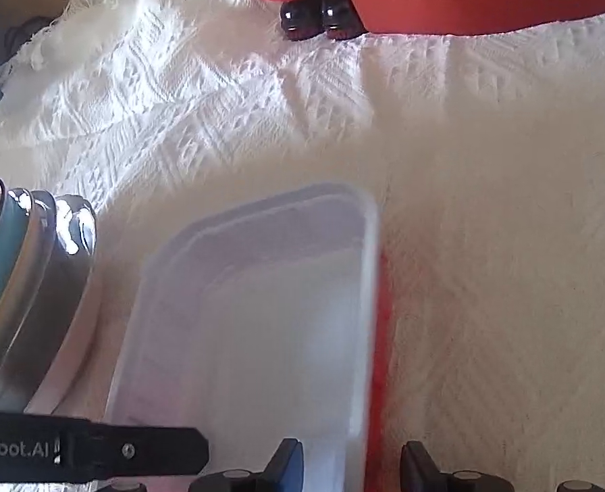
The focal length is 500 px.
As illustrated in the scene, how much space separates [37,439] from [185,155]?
25.7 cm

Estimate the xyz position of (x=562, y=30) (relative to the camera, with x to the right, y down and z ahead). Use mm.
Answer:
(151, -138, 256)

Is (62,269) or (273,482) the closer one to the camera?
(273,482)

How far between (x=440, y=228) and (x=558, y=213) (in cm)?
5.2

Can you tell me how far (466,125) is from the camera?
243 millimetres

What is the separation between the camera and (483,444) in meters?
0.152

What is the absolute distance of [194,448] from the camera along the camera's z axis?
6.04 inches

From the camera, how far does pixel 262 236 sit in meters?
0.192

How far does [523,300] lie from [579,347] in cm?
2.9

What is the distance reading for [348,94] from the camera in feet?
0.988

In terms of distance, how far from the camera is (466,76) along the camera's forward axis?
0.267m

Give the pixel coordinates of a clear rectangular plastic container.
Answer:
[261,317]

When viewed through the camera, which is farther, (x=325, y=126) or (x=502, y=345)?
(x=325, y=126)

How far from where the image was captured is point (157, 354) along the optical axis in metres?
0.180

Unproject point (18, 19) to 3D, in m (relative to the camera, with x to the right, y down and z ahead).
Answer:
(-0.373, -0.312, 0.538)

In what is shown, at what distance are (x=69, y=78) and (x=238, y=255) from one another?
40.2 centimetres

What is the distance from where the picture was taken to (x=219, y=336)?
7.41 inches
